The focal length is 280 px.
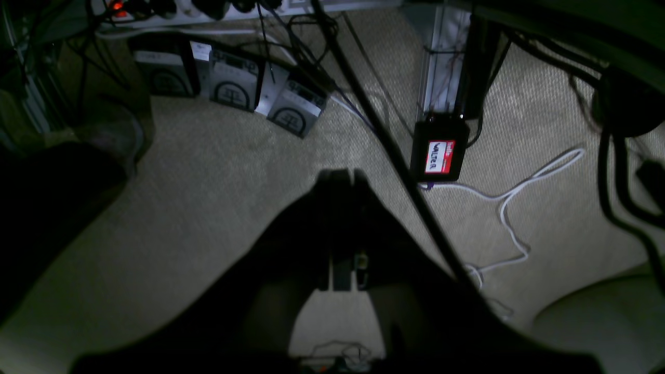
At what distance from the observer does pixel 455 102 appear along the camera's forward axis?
0.51m

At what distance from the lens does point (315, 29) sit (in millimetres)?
502

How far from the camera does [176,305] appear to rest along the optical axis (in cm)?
104.9

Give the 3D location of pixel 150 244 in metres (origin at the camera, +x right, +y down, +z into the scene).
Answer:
(-0.573, 0.166, 0.859)

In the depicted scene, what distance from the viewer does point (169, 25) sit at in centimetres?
45.0

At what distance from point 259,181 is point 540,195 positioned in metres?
0.72

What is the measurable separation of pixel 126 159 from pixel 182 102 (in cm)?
18.6

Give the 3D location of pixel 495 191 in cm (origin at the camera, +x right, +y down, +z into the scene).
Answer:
(41.0, 0.5, 73.5)

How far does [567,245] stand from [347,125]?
0.76 meters

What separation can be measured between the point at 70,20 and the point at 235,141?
0.33 meters

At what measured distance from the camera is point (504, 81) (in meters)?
0.57

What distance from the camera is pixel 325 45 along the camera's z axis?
0.52m

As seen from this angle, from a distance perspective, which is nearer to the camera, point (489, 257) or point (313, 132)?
point (313, 132)

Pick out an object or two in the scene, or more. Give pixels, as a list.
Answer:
- black labelled box (439, 154)

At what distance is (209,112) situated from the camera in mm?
600

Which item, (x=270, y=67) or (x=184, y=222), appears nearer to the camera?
(x=270, y=67)

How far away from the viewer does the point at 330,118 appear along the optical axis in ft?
1.98
